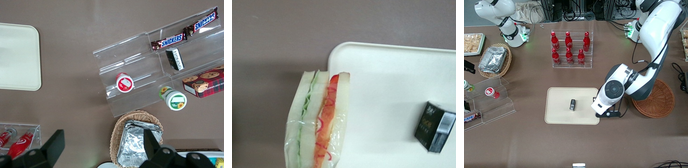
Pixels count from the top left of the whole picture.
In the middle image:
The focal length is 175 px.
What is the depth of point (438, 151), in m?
0.275
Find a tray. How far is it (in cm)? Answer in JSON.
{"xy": [391, 74], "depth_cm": 29.8}
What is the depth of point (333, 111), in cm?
13.4
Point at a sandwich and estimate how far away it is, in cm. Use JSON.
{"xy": [317, 134], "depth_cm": 12.4}
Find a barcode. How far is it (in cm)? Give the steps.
Position in the image: (447, 122)
Endpoints: (441, 133), (451, 113)
Size in pixels = √((451 − 441)² + (133 − 113)²) = 22 px
Real size ≈ 3.3 cm
Depth = focal length × real size ÷ size in pixels = 175 × 3.3 ÷ 22 = 26.2 cm
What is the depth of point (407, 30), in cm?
28.0
